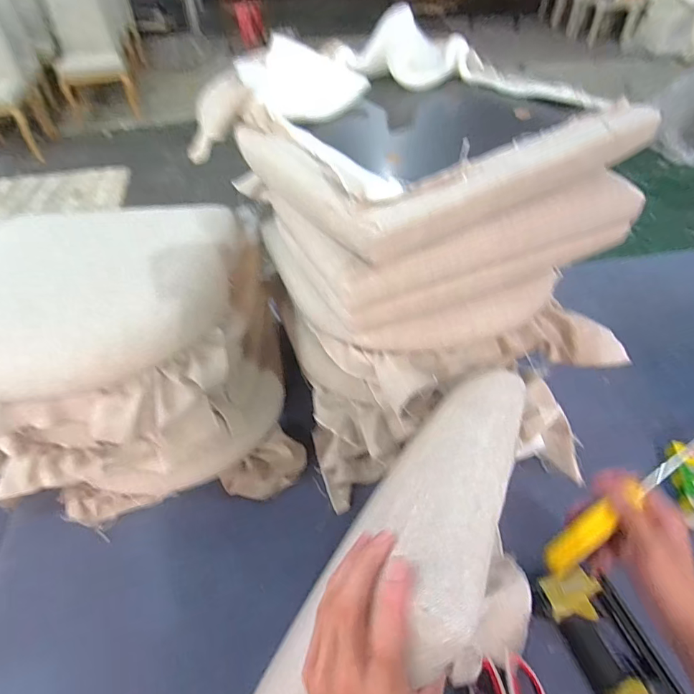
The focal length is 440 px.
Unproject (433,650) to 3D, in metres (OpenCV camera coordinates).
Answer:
(0.048, 0.167, 0.244)

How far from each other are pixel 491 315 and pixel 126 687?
746 millimetres

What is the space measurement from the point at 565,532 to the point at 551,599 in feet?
1.00

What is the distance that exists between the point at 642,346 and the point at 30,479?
1310 millimetres

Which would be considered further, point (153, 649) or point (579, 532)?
point (153, 649)

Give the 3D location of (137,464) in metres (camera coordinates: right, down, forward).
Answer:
(-0.341, 0.192, 0.720)

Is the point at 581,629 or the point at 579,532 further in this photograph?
the point at 581,629

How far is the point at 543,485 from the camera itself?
0.83 meters

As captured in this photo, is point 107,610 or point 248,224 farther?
point 248,224

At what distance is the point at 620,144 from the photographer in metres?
0.53

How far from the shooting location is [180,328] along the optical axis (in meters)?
0.63

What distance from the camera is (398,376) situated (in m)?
0.62

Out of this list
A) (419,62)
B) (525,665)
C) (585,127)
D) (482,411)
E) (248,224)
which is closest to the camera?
(482,411)

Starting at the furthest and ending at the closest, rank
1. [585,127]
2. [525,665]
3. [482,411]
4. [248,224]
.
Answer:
[248,224] > [525,665] > [585,127] > [482,411]

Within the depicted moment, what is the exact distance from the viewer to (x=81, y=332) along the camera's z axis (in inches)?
22.62

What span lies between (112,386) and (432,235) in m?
0.46

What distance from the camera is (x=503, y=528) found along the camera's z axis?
0.81m

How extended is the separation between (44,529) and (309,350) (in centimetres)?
55.1

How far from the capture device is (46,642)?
0.67m

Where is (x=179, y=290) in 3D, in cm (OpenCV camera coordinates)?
(-24.7, -8.4, 65.2)

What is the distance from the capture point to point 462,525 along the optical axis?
289mm

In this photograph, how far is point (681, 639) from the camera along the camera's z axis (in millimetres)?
373

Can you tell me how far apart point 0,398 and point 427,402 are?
576 mm
